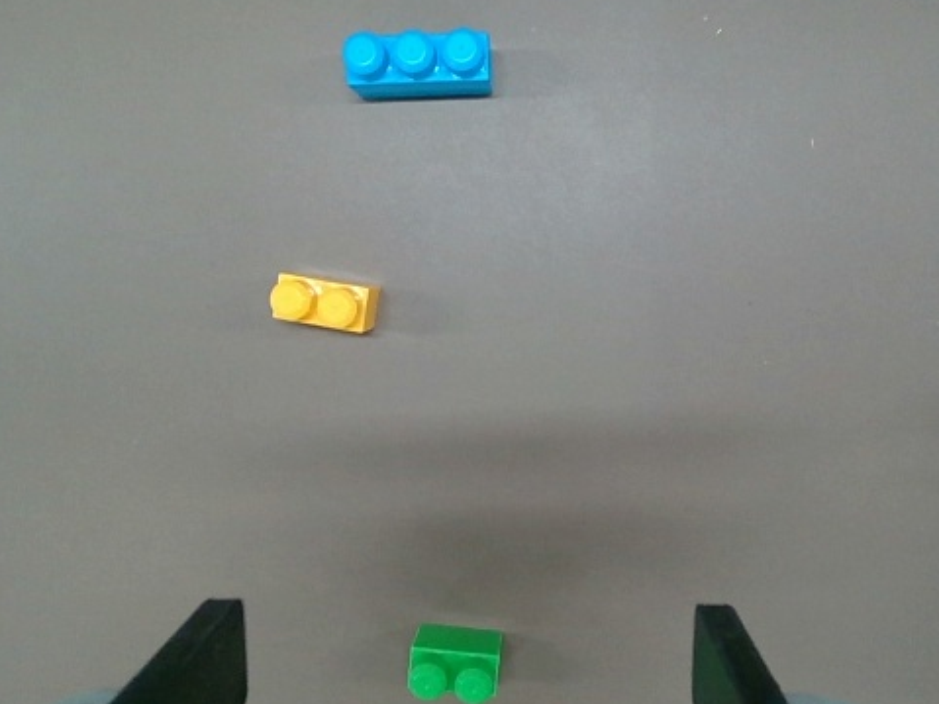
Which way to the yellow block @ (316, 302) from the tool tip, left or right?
Left.

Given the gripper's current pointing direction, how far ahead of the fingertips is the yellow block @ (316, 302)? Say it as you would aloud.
Fourteen inches.

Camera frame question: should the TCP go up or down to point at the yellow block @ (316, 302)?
Up.

